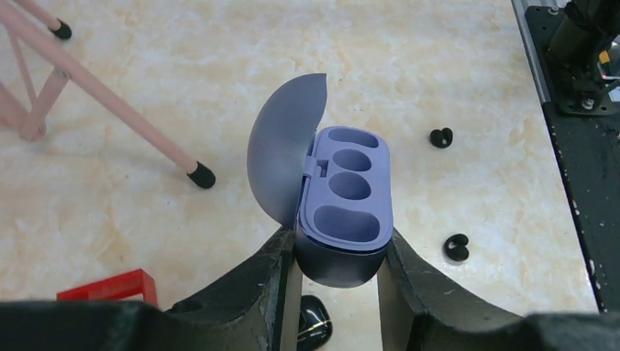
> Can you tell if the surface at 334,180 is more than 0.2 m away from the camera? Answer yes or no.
no
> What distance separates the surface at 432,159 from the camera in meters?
It's about 0.426 m away.
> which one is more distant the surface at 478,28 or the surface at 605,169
It's the surface at 478,28.
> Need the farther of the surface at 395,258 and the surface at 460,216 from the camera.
It would be the surface at 460,216.
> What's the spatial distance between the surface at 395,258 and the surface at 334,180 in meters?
About 0.032 m.
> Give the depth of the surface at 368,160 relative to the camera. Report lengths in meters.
0.134 m from the camera.
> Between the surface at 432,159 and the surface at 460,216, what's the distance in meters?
Around 0.072 m, point to point.
